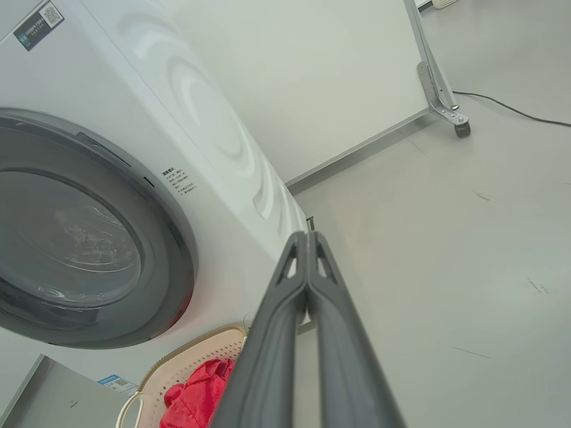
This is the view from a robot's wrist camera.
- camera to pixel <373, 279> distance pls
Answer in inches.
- Somewhere near 26.6 in.
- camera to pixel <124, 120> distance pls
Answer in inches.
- Somewhere near 15.3 in.
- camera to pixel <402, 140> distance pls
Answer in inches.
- Somewhere near 42.2 in.
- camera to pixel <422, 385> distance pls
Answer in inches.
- Somewhere near 18.3 in.
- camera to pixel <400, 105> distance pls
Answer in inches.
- Somewhere near 40.0 in.
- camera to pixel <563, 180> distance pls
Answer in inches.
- Somewhere near 23.2 in.
